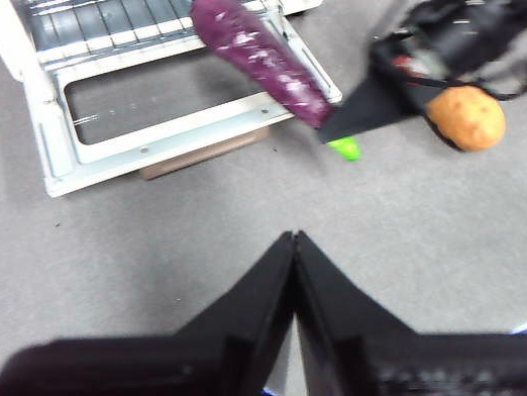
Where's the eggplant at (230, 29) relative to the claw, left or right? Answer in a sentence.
To bring the tool in line with the eggplant, nudge it left.
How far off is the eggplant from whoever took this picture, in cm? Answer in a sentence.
The eggplant lies at roughly 38.7 cm from the camera.
